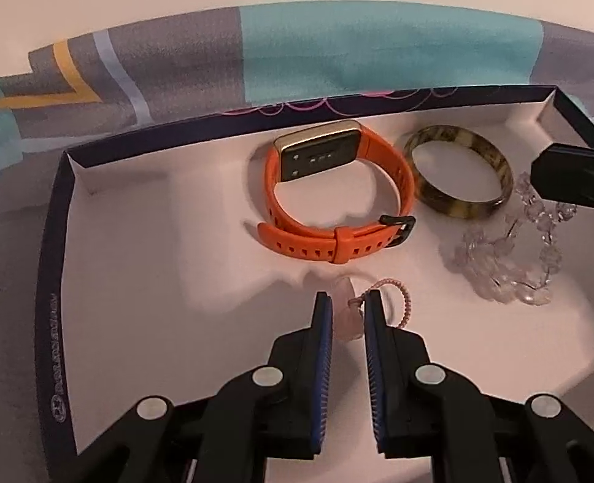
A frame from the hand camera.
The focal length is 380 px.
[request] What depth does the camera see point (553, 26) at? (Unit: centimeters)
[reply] 24.1
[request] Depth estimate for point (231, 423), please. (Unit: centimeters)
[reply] 6.7
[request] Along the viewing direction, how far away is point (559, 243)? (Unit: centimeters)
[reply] 16.2
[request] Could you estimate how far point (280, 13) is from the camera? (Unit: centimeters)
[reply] 20.3
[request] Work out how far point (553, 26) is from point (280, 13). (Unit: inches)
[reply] 9.9
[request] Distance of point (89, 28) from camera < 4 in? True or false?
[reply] false
